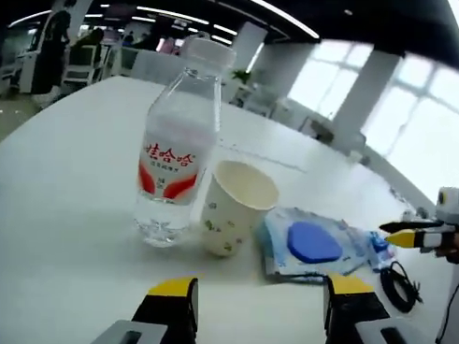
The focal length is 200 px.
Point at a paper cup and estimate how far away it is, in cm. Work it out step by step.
Position in the image: (241, 193)
Edge pixels: (215, 253), (254, 167)
Size in pixels = √((254 - 215)² + (253 - 167)²) = 94 px
True size ≈ 9.8 cm
Depth = focal length · true size / size in pixels = 200 · 9.8 / 94 = 20.9 cm
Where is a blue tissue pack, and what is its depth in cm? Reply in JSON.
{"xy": [306, 245], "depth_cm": 25.8}
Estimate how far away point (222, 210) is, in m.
0.16
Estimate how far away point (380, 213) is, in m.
0.62
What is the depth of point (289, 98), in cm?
382.4
